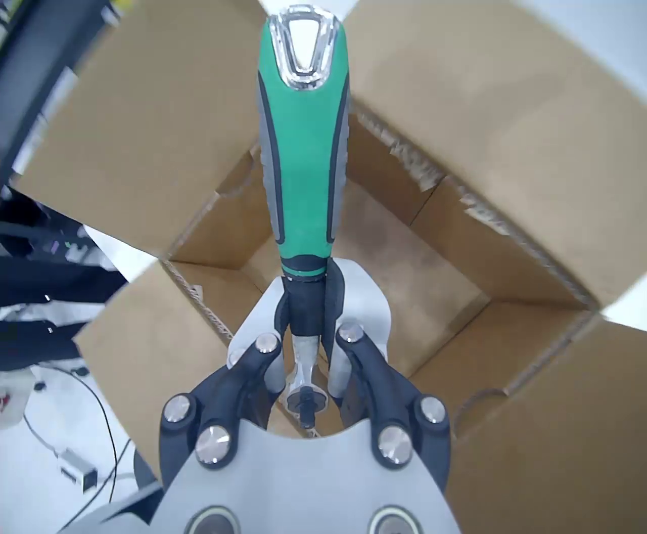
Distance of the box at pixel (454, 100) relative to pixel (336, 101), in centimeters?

16.4 centimeters

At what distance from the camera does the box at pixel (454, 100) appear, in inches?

6.9 inches

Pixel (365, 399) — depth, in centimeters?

6.9 centimeters

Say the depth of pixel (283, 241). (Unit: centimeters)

9.4 centimeters

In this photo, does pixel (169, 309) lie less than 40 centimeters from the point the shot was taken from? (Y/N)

Y

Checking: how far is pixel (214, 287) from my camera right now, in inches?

11.5 inches

